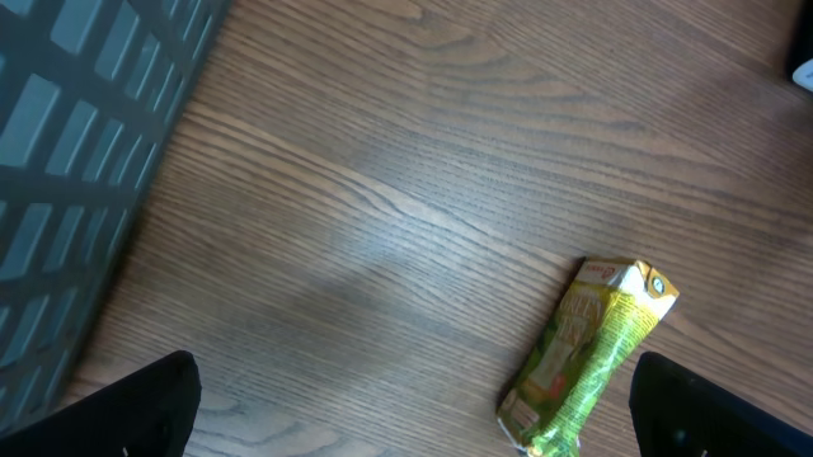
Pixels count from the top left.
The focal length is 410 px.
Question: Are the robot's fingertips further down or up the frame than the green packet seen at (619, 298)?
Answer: In the frame, the robot's fingertips appear further down.

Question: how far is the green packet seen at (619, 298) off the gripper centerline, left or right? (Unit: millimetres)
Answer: Around 125 mm to the right.

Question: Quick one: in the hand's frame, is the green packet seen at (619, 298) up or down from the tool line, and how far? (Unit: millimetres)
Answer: You'd move 71 mm down.

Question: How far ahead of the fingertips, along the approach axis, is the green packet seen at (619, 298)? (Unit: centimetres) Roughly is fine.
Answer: Still 13 cm.

